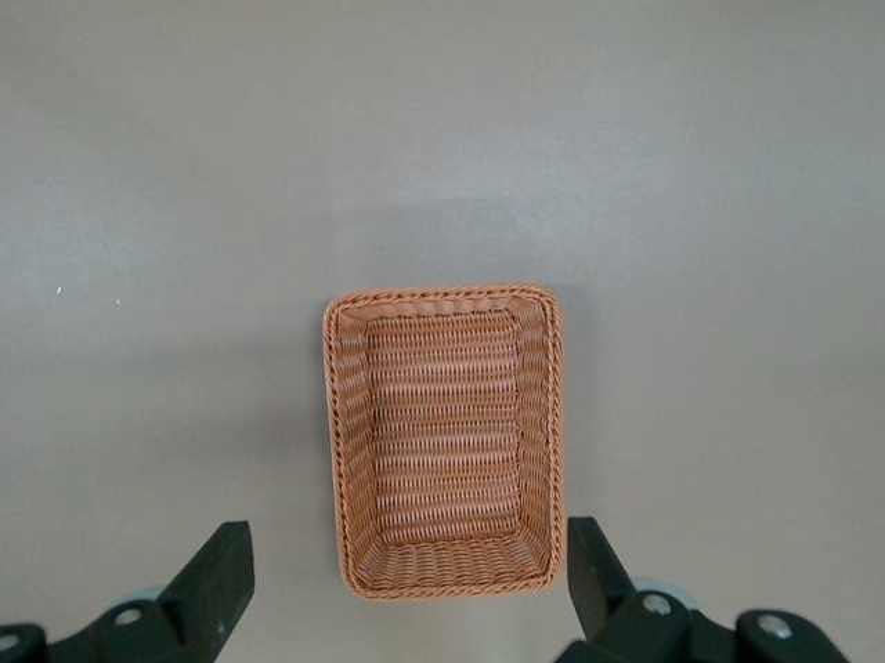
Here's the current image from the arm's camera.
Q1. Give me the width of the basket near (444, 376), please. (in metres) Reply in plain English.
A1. The width of the basket near (444, 376) is 0.240 metres.

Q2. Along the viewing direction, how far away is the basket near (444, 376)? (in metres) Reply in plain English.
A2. In camera coordinates, the basket near (444, 376) has a depth of 0.609 metres.

